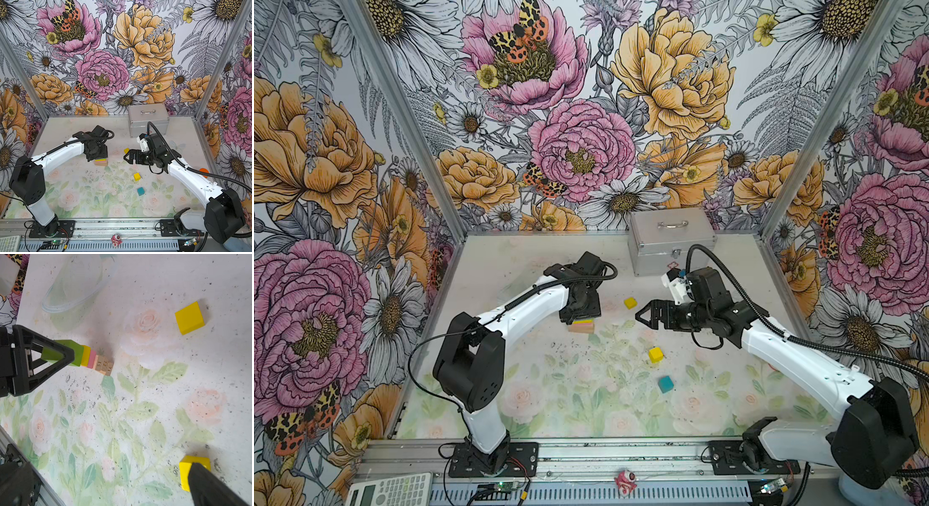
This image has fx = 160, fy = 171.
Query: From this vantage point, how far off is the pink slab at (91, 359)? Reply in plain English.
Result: Approximately 27.0 cm.
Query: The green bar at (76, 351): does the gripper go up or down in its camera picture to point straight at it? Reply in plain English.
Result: I'd say up.
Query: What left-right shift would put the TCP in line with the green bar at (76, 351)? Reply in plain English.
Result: 4.9 cm to the left, more or less.
